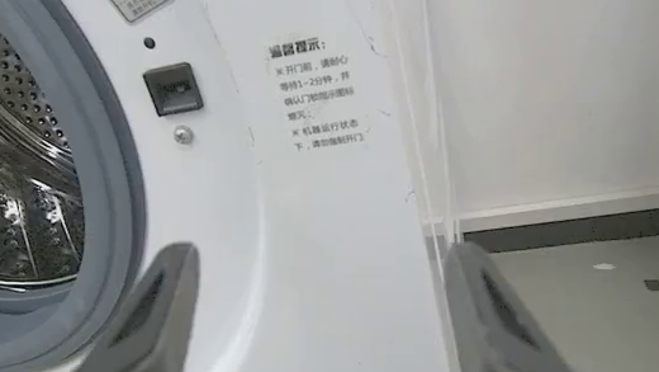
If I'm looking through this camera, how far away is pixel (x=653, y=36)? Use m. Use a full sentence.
Pixel (x=653, y=36) appears at a camera distance of 0.723 meters.
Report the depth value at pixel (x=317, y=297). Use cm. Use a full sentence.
The distance from the camera to pixel (x=317, y=297) is 31.0 centimeters.
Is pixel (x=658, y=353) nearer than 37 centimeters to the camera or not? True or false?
False.
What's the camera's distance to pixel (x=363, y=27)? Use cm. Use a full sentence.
Seen from the camera, pixel (x=363, y=27) lies at a depth of 24.2 centimeters.
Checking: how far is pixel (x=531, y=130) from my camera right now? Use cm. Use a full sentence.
The distance from the camera to pixel (x=531, y=130) is 80.5 centimeters.
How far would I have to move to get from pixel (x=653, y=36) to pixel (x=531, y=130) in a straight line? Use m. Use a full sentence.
In the real scene, pixel (x=653, y=36) and pixel (x=531, y=130) are separated by 0.169 meters, point to point.
